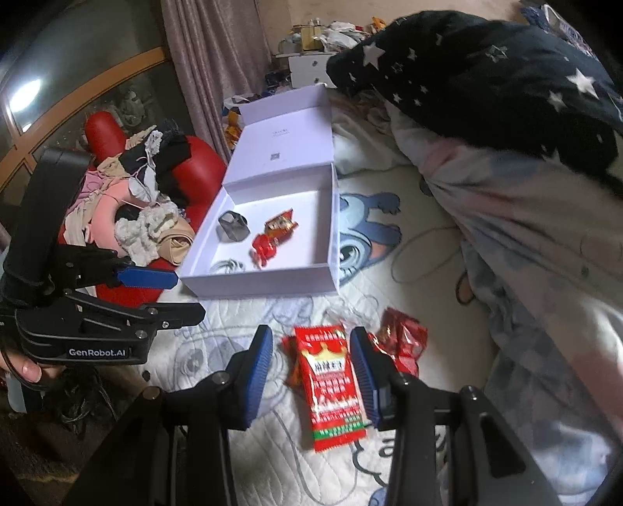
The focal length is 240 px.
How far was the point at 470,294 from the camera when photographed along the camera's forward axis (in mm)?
265

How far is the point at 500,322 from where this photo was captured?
21.8 cm

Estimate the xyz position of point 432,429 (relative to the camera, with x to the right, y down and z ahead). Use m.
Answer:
(0.035, 0.049, 0.050)

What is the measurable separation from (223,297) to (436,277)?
0.974 ft

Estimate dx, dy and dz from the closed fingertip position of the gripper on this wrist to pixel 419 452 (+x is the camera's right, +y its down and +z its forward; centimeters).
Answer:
(2.7, 1.4, -8.7)

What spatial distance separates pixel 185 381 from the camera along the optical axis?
24.9 centimetres

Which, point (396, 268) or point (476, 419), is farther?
point (396, 268)

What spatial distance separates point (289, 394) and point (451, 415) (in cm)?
20.5

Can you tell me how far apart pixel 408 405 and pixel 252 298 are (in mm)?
281

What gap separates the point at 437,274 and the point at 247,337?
0.872 ft

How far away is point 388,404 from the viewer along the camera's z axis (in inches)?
2.65

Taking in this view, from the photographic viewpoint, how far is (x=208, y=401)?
0.207ft

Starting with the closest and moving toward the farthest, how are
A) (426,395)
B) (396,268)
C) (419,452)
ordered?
(419,452), (426,395), (396,268)

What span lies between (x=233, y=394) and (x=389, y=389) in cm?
5.5

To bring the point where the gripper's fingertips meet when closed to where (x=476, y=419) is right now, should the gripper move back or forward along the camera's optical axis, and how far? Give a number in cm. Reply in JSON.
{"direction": "back", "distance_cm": 7.9}

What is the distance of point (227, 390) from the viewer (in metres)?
0.071

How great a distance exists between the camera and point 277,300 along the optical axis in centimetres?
31.2

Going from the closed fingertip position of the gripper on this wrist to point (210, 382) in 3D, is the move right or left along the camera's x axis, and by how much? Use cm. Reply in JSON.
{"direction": "left", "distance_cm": 3.8}

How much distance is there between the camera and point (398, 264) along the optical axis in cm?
32.0

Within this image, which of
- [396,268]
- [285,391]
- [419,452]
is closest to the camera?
[419,452]

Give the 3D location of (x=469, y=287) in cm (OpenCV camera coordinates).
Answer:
(21.1, 3.7, 27.1)

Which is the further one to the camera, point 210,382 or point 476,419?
point 210,382

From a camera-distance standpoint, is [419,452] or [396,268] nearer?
[419,452]

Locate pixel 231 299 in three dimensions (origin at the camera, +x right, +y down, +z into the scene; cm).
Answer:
(-11.4, 5.5, 32.1)

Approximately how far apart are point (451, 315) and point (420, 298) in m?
0.047

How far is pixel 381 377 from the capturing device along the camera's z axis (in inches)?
3.09

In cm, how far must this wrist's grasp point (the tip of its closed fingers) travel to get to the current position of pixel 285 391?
15.0
